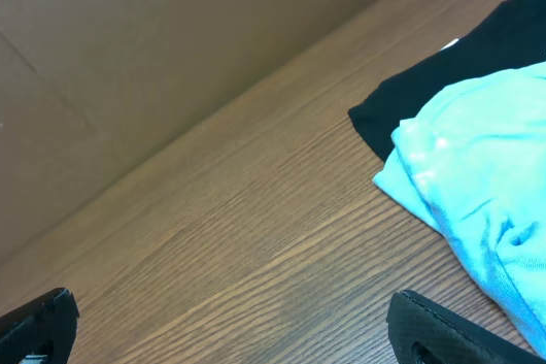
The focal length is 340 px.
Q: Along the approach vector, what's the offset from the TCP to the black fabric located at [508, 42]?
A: 30.1 cm forward.
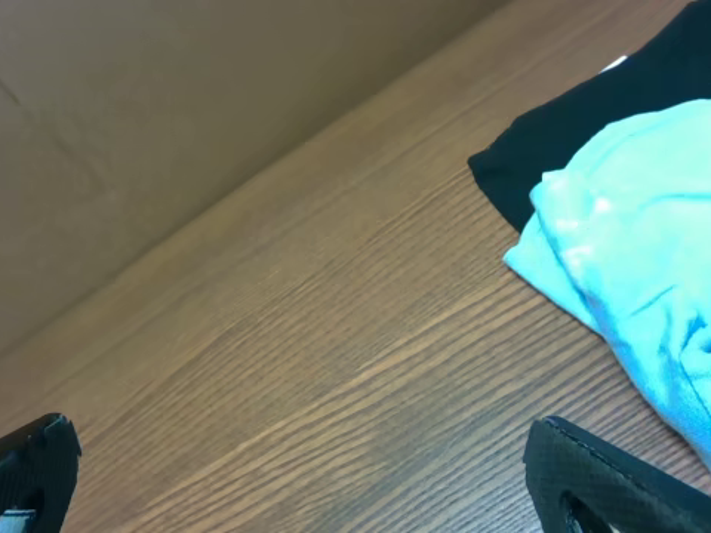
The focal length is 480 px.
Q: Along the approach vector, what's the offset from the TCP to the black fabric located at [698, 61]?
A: 30.2 cm forward.
